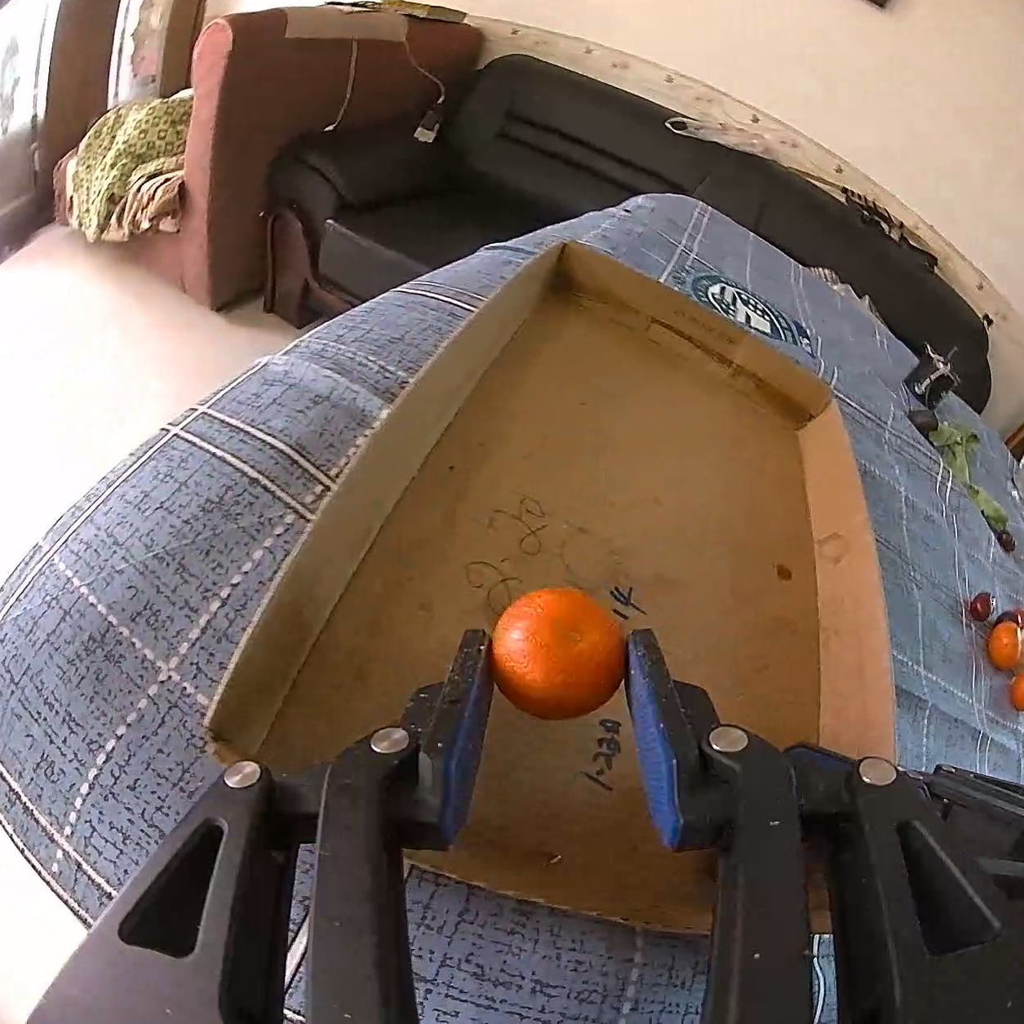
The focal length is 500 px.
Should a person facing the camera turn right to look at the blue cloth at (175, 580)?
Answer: Yes.
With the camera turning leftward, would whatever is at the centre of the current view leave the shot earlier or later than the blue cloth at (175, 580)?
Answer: Earlier.
